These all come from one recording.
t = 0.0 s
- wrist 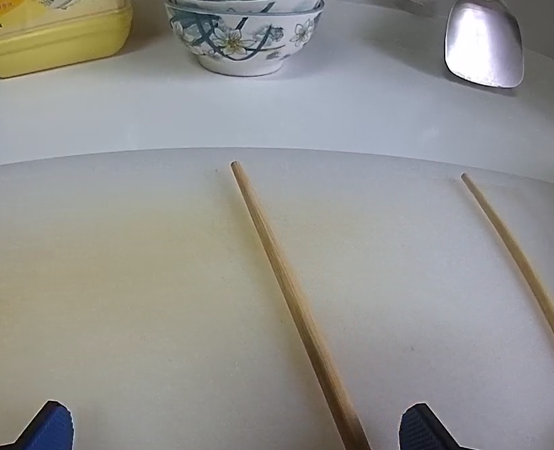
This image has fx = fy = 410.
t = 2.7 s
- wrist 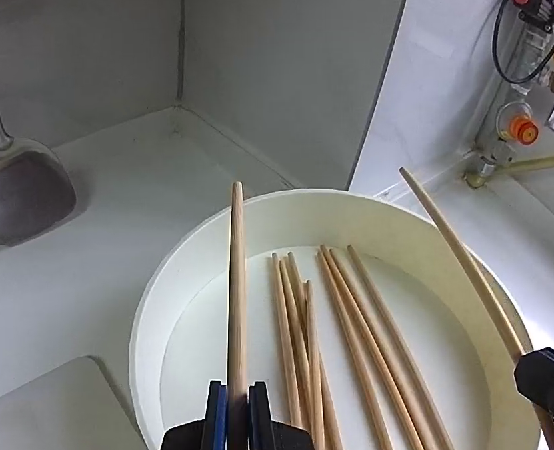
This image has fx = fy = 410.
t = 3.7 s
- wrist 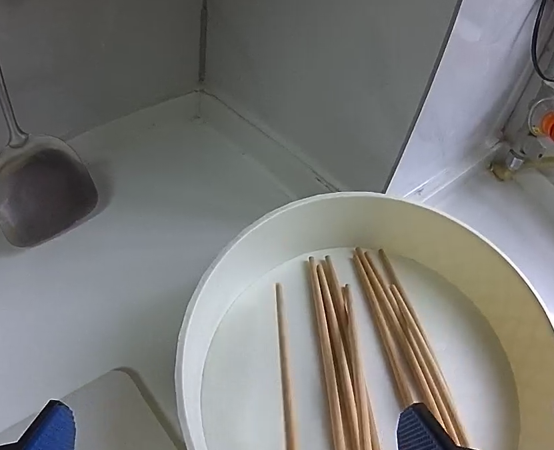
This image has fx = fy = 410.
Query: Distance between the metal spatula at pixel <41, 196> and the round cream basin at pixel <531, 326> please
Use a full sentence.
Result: The actual distance between the metal spatula at pixel <41, 196> and the round cream basin at pixel <531, 326> is close to 42.7 centimetres.
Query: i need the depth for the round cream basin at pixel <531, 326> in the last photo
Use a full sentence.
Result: Measured from the camera, the round cream basin at pixel <531, 326> in the last photo is 28.6 centimetres away.
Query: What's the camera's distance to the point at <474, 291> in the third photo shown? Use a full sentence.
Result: The camera sees the point at <474, 291> in the third photo shown at a depth of 33.3 centimetres.
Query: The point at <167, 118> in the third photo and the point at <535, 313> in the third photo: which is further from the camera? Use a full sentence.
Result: Given the point at <167, 118> in the third photo and the point at <535, 313> in the third photo, the farther one from the lens is the point at <167, 118> in the third photo.
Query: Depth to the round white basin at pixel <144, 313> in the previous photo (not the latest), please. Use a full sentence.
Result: The round white basin at pixel <144, 313> in the previous photo (not the latest) has a depth from the camera of 22.7 centimetres.
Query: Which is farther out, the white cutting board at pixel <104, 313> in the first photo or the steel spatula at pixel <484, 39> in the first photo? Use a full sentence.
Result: In terms of distance to the camera, between the white cutting board at pixel <104, 313> in the first photo and the steel spatula at pixel <484, 39> in the first photo the larger belongs to the steel spatula.
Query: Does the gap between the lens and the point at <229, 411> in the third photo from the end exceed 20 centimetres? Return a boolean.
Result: False
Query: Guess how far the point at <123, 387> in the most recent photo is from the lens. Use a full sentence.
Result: The point at <123, 387> in the most recent photo is at a depth of 25.6 centimetres.
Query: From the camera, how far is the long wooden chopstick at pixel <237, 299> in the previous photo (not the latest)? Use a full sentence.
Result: The estimated depth of the long wooden chopstick at pixel <237, 299> in the previous photo (not the latest) from the camera is 14.9 centimetres.
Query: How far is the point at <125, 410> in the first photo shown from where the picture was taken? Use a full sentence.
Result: The point at <125, 410> in the first photo shown sits 11.0 centimetres from the camera.
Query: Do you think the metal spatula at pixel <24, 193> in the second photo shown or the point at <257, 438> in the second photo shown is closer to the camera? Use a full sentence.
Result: For the metal spatula at pixel <24, 193> in the second photo shown versus the point at <257, 438> in the second photo shown, closer to the camera is the point at <257, 438> in the second photo shown.
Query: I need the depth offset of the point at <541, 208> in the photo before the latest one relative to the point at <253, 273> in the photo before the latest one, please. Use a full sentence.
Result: The extra depth of the point at <541, 208> in the photo before the latest one over the point at <253, 273> in the photo before the latest one is 15.8 centimetres.
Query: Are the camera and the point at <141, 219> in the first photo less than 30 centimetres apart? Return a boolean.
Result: True
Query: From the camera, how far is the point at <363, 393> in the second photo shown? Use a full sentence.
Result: The point at <363, 393> in the second photo shown appears at a camera distance of 27.0 centimetres.
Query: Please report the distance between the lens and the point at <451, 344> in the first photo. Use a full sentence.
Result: The distance from the camera to the point at <451, 344> in the first photo is 14.0 centimetres.
